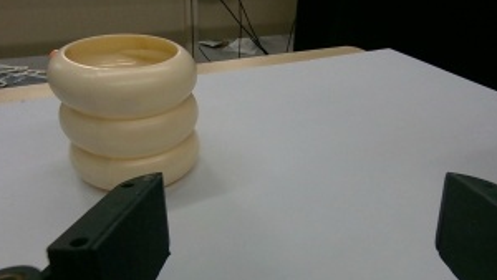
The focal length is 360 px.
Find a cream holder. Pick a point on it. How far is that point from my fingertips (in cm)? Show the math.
Where the fingertips would meet: at (307, 188), depth ≈ 11.2 cm
Cream holder: at (121, 77), depth ≈ 22.6 cm
Forward = object depth - fingertip depth = 22.6 - 11.2 = 11.4 cm
Right of the fingertips ≈ -10.7 cm
Down from the fingertips ≈ -6.3 cm
Total distance = √(forward² + right² + down²) = √(11.4² + (-10.7)² + (-6.3)²) = 16.9 cm
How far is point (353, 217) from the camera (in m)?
0.278
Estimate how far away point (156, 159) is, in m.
0.264
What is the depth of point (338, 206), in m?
0.288
